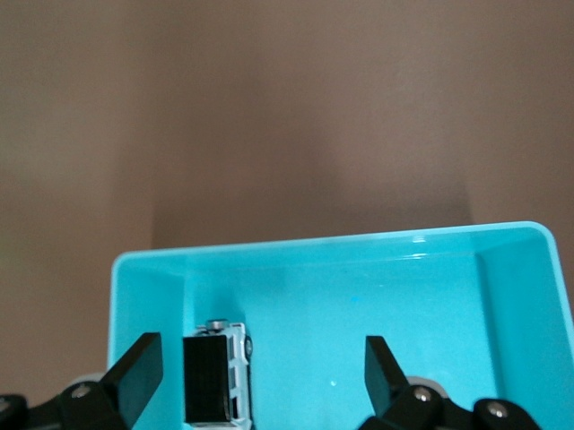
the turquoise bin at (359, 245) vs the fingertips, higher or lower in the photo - Higher.
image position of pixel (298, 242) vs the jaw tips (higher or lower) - Higher.
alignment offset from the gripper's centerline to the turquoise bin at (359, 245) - Right by 6.5 centimetres, up by 2.6 centimetres.
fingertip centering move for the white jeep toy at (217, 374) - Left by 5.0 centimetres, down by 9.2 centimetres.
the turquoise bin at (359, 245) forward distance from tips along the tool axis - 10.2 centimetres.
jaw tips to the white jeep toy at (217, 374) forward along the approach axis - 12.4 centimetres.
